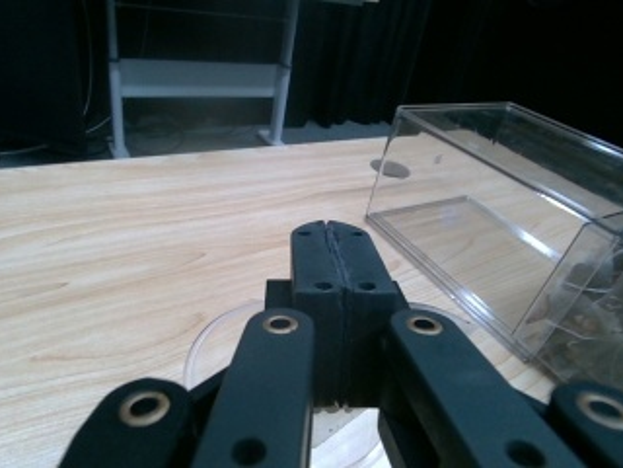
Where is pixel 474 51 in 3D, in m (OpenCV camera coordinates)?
(0.504, -0.568, 1.346)

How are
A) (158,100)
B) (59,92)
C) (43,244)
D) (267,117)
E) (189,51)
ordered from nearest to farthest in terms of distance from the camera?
(43,244), (59,92), (189,51), (158,100), (267,117)

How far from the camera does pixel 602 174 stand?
37.1 cm

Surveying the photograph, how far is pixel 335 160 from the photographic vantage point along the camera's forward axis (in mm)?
513

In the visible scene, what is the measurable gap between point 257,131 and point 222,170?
1798mm

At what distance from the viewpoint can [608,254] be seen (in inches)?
9.49

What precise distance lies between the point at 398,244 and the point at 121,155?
153.8 cm

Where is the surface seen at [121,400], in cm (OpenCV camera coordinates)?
(-2.6, 2.3, 5.6)

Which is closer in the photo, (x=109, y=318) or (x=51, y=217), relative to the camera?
(x=109, y=318)

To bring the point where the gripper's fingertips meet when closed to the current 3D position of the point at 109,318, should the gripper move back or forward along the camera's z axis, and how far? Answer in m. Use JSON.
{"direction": "forward", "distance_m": 0.141}

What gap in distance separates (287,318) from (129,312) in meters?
0.222

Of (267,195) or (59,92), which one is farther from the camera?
(59,92)

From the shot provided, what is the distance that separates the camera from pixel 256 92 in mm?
1834

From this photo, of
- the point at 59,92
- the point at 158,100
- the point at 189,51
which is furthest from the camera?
the point at 158,100

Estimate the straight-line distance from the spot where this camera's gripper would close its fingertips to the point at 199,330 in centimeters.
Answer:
17.3

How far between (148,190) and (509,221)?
0.297 m

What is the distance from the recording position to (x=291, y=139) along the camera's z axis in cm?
216.3

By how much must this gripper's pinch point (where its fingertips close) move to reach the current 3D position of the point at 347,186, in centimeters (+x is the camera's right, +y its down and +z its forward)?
(3.6, -5.9, 35.0)

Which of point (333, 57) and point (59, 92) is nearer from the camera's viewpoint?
point (59, 92)

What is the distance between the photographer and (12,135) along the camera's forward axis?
4.641 feet

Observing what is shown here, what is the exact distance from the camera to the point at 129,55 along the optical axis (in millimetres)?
1648

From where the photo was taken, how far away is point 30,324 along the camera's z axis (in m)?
0.239

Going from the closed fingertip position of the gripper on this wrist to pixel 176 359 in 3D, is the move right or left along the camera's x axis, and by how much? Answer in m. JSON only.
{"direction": "left", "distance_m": 0.081}

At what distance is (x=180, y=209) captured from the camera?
36.6cm

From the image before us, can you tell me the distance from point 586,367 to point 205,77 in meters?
1.703

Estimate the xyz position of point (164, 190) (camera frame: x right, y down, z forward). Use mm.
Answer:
(-137, -41, 386)

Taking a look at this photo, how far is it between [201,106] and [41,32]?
909mm
